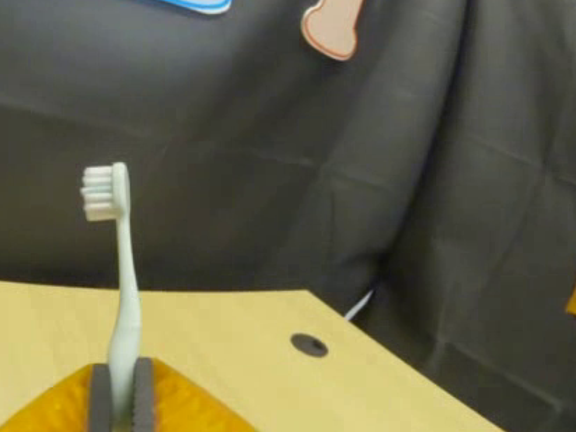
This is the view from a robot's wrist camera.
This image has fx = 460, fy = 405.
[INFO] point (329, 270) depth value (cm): 96
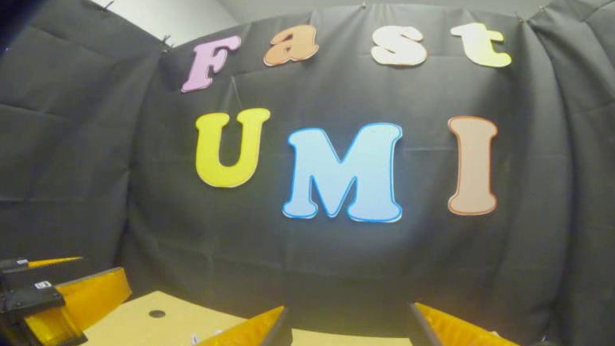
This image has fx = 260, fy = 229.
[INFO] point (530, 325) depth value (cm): 45
